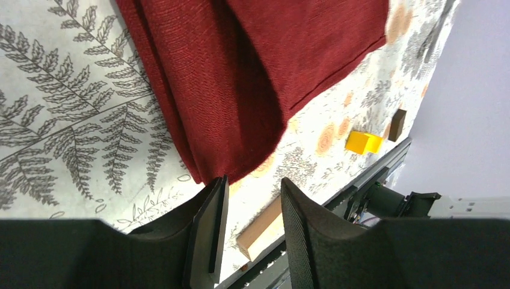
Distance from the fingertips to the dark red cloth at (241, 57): 7 cm.
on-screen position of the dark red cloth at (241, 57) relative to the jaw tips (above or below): Above.
